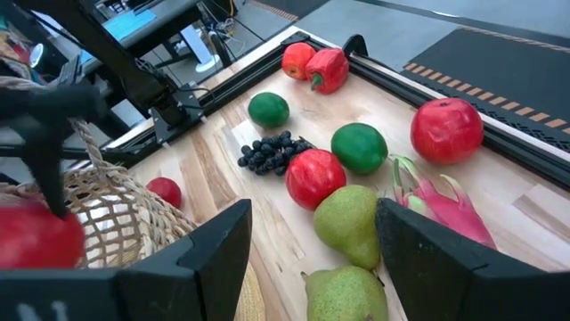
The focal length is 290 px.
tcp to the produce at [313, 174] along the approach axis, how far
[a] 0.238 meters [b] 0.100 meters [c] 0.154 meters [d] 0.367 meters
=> [a]
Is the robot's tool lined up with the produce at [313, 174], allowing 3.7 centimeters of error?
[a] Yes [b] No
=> [b]
